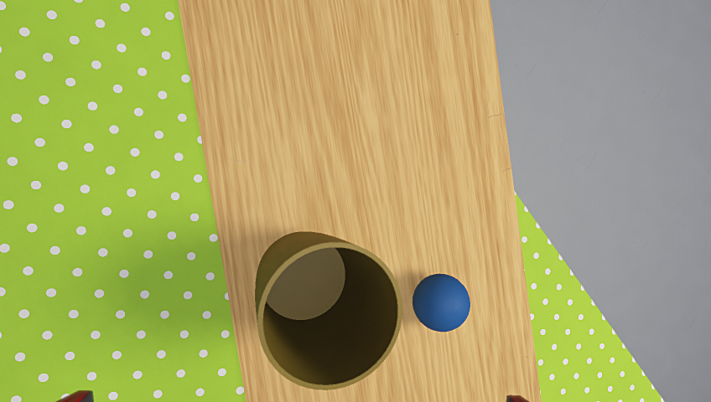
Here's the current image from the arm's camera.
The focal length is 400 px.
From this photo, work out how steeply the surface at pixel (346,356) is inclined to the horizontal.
90°
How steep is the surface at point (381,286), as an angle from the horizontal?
90°
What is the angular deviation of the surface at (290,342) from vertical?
1°
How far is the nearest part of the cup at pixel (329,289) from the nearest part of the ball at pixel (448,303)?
4.4 cm
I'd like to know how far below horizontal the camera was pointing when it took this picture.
74°
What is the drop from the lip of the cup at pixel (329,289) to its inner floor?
9.2 cm
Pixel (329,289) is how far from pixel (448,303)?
8.1 cm
